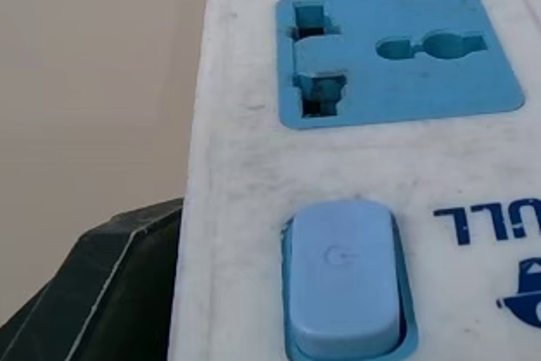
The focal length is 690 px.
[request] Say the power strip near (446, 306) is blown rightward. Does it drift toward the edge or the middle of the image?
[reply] the edge
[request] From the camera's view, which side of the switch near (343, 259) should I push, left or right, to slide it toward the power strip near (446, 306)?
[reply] left
